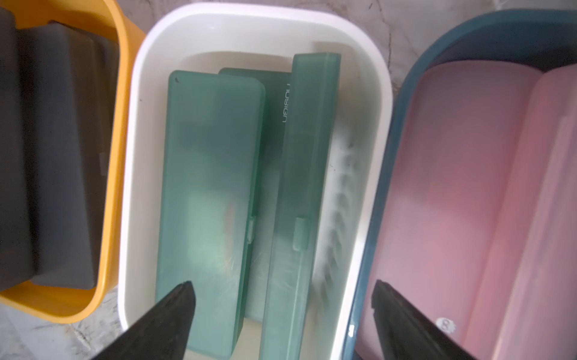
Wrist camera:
The image puts the surface at <178, 32> at a depth of 13.5cm.
The distance from the camera to the surface at <158, 104> is 15.3cm.
Between the surface at <211, 138> and the surface at <374, 48>, the one lying at greater depth is the surface at <211, 138>.
